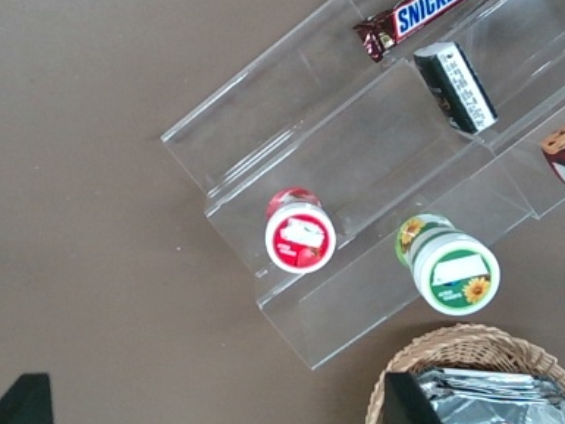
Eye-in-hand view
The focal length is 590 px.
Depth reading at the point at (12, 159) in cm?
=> ~59.1 cm
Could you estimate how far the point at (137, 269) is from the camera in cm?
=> ~62.6 cm
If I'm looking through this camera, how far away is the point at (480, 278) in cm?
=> ~37.7 cm
